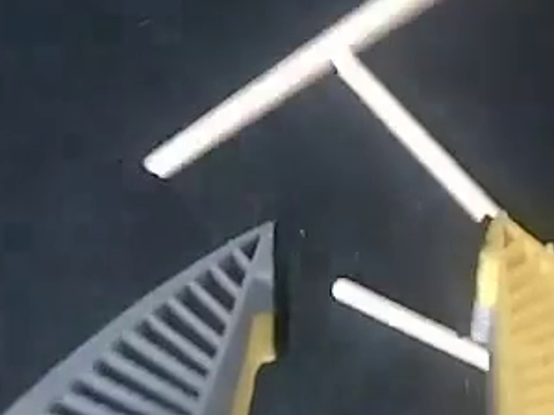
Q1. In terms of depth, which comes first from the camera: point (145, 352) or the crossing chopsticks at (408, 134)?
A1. Point (145, 352).

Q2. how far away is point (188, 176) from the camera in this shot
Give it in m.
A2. Around 0.23 m.

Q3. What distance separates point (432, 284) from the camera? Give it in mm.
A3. Around 224 mm.

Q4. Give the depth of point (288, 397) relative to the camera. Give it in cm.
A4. Around 24 cm.

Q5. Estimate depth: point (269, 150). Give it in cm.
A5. Around 22 cm.

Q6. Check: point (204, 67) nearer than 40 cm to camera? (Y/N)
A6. Y.

